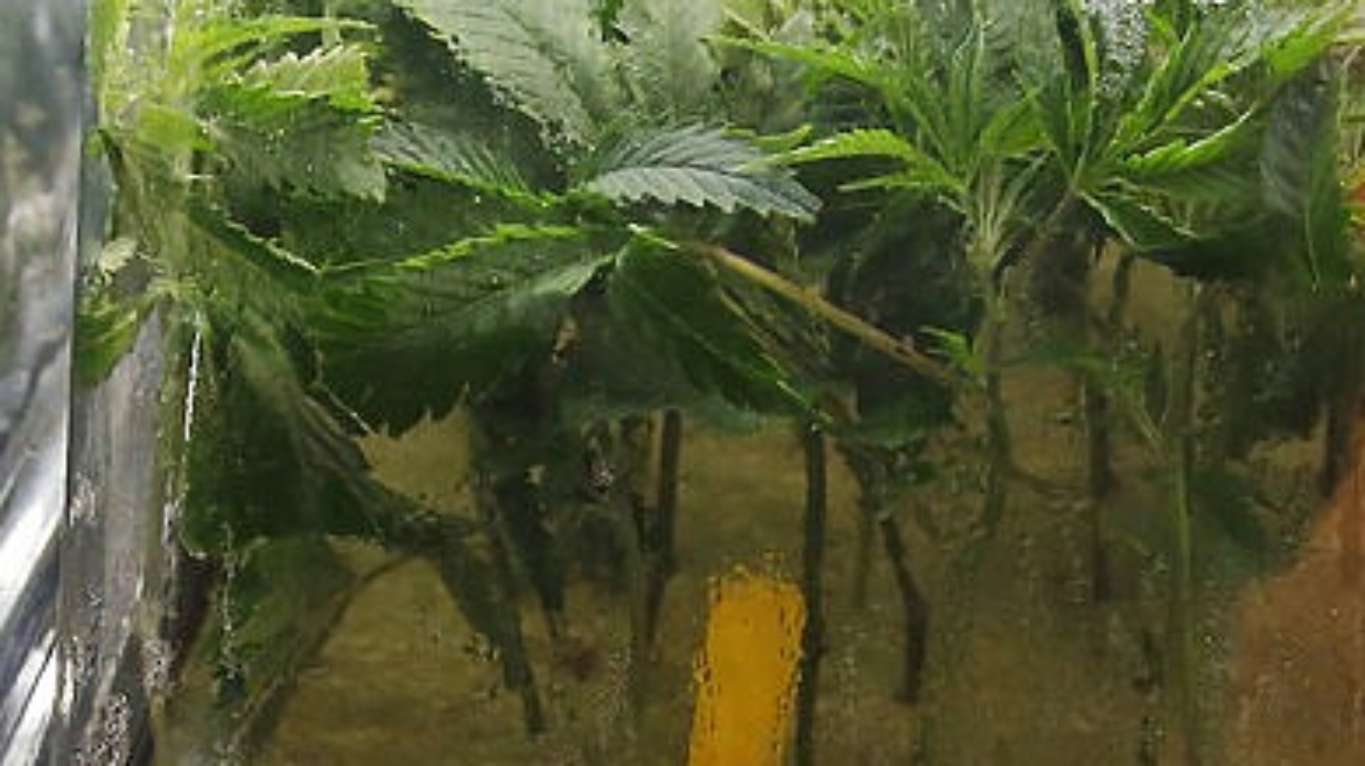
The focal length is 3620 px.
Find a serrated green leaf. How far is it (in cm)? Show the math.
Pixel: (449, 320)
Opposite edges: (323, 376), (610, 246)
Size in pixels = √((610 − 323)² + (376 − 246)²) = 315 px
True size ≈ 5.2 cm
Distance from the camera = focal length × true size ÷ size in pixels = 3620 × 5.2 ÷ 315 = 59.8 cm
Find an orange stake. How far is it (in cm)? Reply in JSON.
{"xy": [740, 739], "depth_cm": 63.6}
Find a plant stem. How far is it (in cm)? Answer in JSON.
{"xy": [1184, 606], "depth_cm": 63.7}
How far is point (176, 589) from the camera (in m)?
0.641
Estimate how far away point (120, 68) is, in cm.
64.7
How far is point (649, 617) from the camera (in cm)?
63.6
